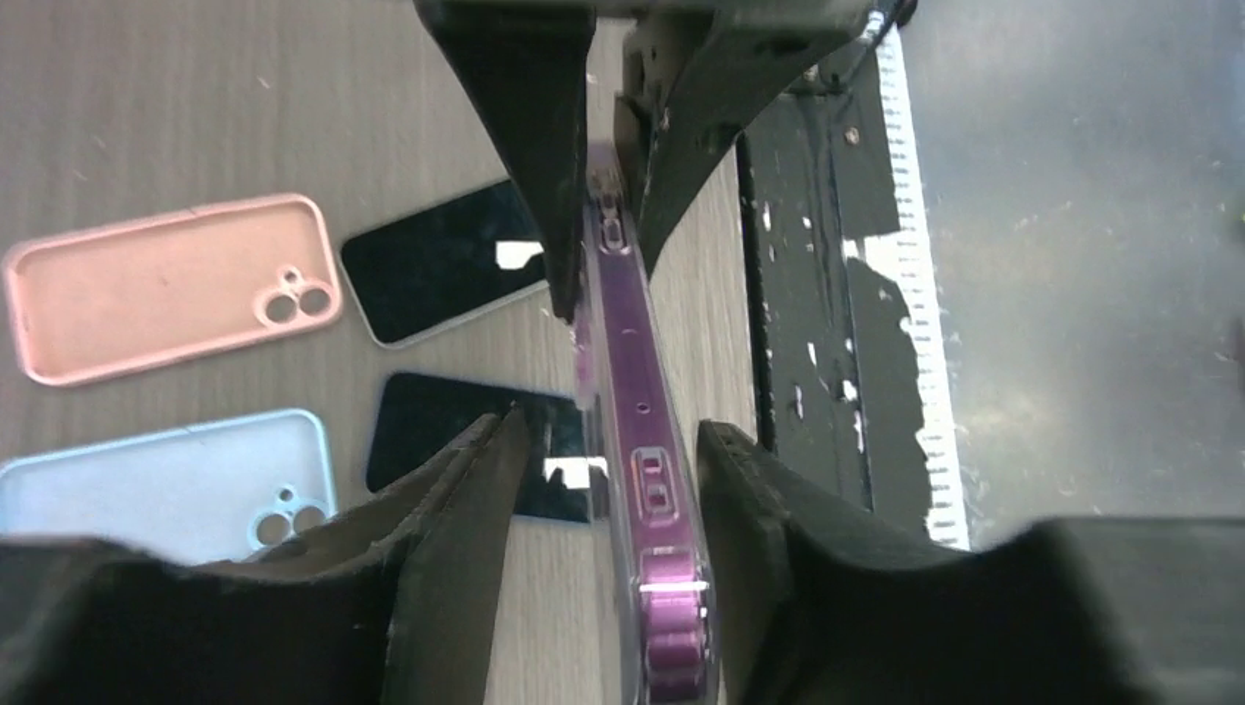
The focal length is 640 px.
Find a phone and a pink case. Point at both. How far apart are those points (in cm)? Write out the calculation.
Phone: at (447, 263), depth ≈ 36.5 cm
Pink case: at (140, 294), depth ≈ 33.3 cm
Gap in the image plane ≈ 15.6 cm
Depth gap = 36.5 − 33.3 = 3.2 cm
Straight-line distance = √(gap in the image plane² + depth gap²) = √(15.6² + 3.2²) = 15.9 cm
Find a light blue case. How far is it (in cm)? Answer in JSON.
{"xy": [175, 491], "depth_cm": 32.1}
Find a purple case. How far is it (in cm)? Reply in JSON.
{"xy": [659, 595], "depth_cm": 7.3}
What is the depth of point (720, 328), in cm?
40.0
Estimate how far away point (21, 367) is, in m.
0.319
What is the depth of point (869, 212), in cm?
43.2
